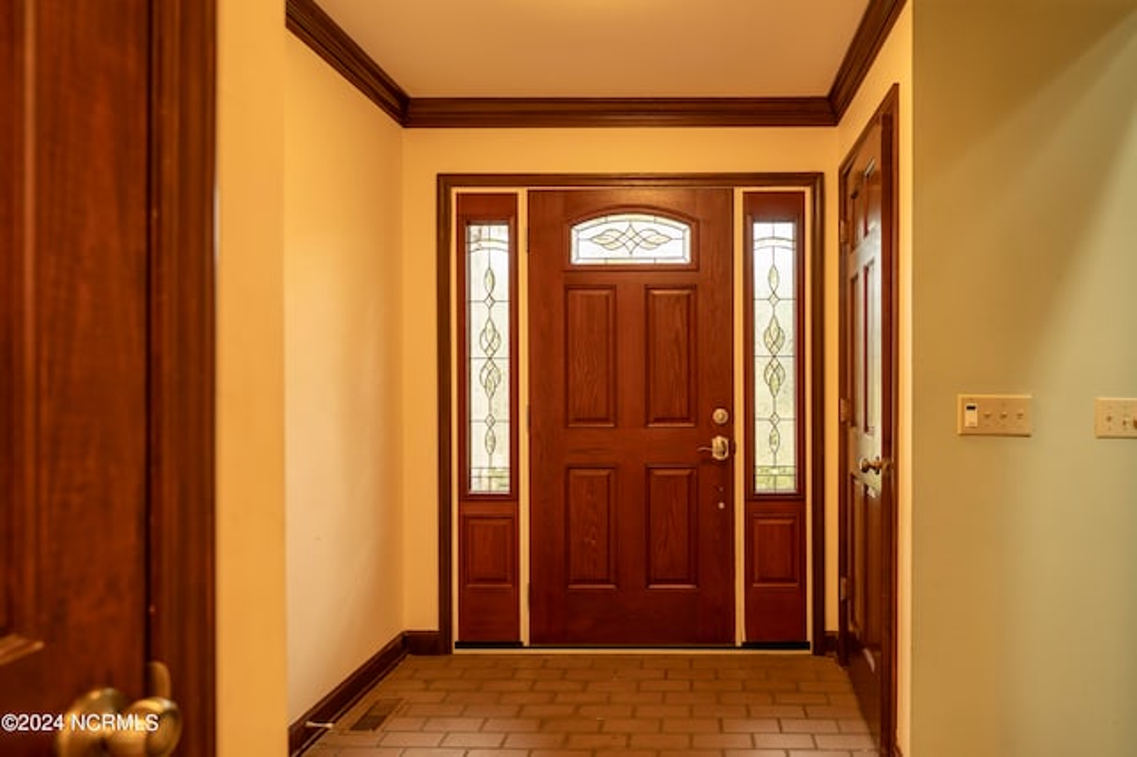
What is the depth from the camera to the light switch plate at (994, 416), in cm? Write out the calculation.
Edges: (957, 415), (1032, 415)
Actual size across the line of sight ≈ 21.6 cm
Size in the image = 1032 - 957 = 75 px
Focal length ≈ 830 px
Distance from the camera = focal length * actual size / size in the image = 830 * 21.6 / 75 = 239.0 cm
